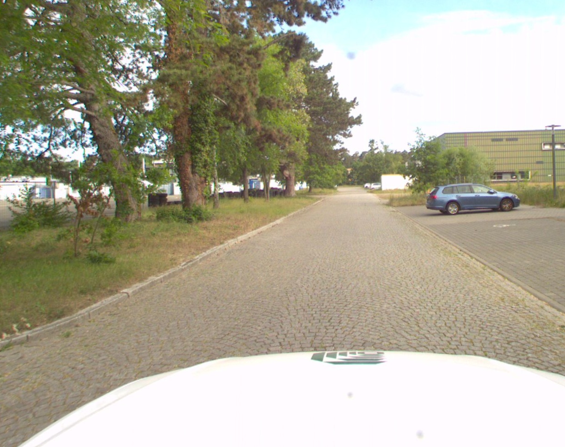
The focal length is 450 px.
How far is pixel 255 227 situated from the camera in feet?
53.7

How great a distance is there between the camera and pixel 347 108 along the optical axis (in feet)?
122

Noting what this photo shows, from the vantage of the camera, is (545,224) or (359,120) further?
(359,120)

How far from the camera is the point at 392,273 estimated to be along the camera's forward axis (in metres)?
7.60

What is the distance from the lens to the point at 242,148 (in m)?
25.5

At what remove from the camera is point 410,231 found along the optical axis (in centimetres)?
1451

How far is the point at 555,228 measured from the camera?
12951mm

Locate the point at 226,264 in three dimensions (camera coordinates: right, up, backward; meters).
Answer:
(-1.11, -0.82, -9.71)

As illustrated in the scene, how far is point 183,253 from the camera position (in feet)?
35.1

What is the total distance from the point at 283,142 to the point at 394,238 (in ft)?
29.0

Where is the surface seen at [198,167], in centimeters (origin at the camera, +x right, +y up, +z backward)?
(-295, 202, -1660)

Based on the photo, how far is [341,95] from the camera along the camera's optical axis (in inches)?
1408

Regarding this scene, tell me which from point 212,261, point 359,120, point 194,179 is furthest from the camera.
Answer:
point 359,120

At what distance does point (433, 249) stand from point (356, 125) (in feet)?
116

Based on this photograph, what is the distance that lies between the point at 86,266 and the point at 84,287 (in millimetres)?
1271

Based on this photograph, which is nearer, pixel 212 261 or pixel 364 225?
pixel 212 261

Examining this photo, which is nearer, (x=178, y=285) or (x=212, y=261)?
(x=178, y=285)

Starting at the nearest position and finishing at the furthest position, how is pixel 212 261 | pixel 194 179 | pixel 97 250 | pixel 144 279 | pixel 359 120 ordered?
1. pixel 144 279
2. pixel 97 250
3. pixel 212 261
4. pixel 194 179
5. pixel 359 120

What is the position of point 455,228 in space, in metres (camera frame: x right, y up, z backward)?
(6.12, -0.18, -15.16)

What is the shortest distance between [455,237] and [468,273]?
18.8ft

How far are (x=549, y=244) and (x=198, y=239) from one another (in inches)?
350

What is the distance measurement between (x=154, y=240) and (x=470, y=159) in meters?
62.7

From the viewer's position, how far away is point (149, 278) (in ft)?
26.9
